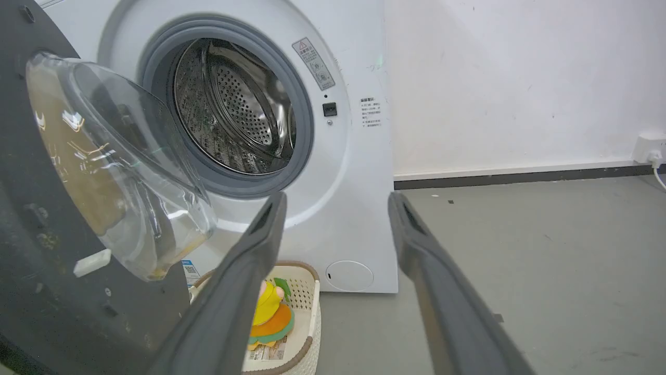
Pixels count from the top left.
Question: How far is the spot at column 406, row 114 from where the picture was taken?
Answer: Its depth is about 899 mm.

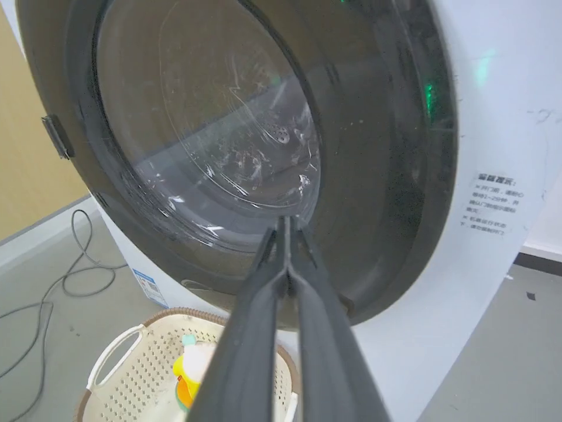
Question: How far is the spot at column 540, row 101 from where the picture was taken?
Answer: Its depth is about 152 mm.

